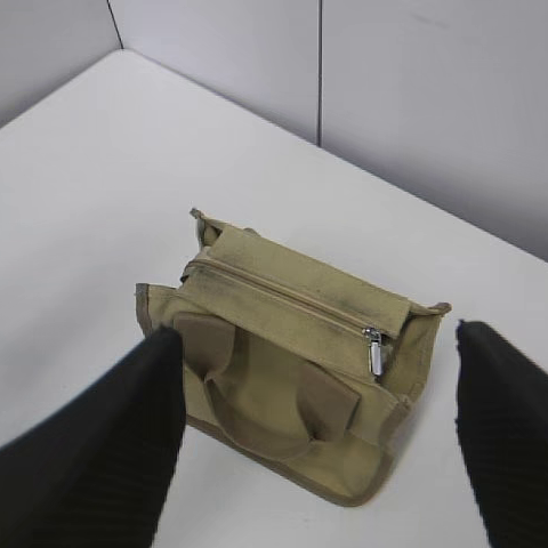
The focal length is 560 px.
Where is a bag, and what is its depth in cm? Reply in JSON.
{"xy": [259, 299], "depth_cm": 45.5}
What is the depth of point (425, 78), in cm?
65.2
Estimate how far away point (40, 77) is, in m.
0.862
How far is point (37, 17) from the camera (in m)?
0.808
